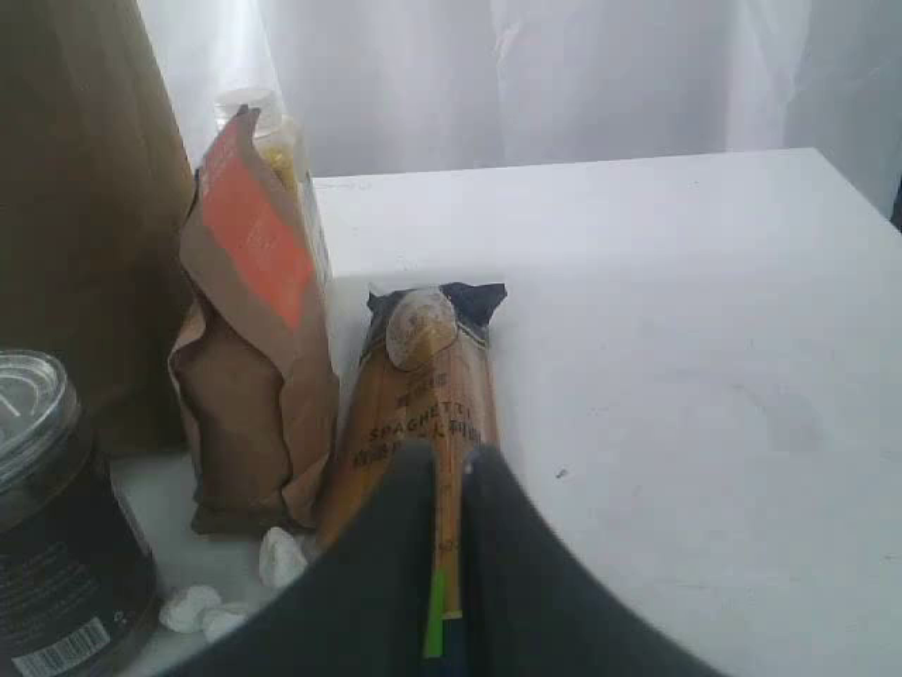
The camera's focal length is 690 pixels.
1. If a cursor that belongs on the pouch at pixel (255, 367) sat on the pasta packet at pixel (424, 382) instead, which way would it be off, right or left?
right
2. Is 'go right' good advice for getting the gripper to the pouch at pixel (255, 367), judging by the camera view?
no
